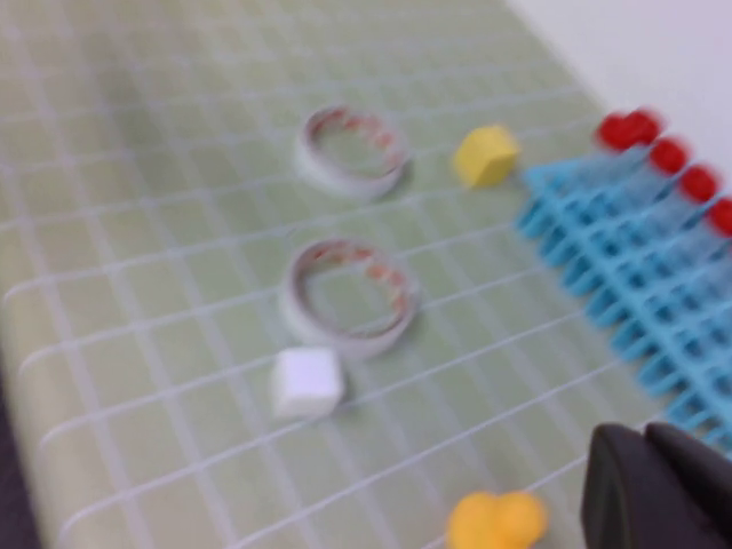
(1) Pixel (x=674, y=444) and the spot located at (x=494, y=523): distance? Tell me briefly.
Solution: Pixel (x=674, y=444) and the spot located at (x=494, y=523) are 0.307 m apart.
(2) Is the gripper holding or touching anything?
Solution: The gripper doesn't appear to be holding anything.
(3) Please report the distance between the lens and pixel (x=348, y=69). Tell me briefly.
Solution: The image puts pixel (x=348, y=69) at a depth of 0.658 m.
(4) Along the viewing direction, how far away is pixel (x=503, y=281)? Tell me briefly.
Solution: The range from the camera to pixel (x=503, y=281) is 0.554 m.
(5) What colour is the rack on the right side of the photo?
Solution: Light blue
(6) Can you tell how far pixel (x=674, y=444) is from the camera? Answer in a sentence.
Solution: From the look of it, pixel (x=674, y=444) is 0.103 m from the camera.
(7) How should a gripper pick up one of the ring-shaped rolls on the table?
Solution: Put one finger inside the ring and one outside, then close gently on its wall.
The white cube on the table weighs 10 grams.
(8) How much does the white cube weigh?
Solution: 10 grams
